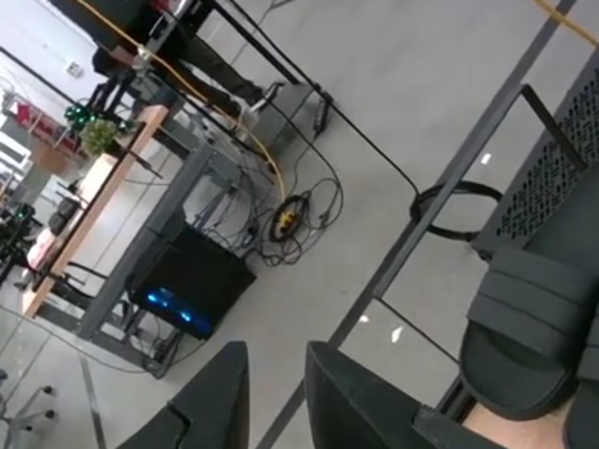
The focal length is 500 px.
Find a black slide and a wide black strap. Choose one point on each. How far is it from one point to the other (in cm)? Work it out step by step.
Black slide: at (592, 249), depth: about 37.6 cm
Wide black strap: at (533, 305), depth: about 36.3 cm
Difference in the image plane: about 6.8 cm
Depth difference = 37.6 - 36.3 = 1.3 cm
Total distance = sqrt(difference in the image plane^2 + depth difference^2) = sqrt(6.8^2 + 1.3^2) = 6.9 cm
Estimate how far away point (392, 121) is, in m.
2.423
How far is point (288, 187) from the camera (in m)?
2.849
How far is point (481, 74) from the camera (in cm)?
210.6
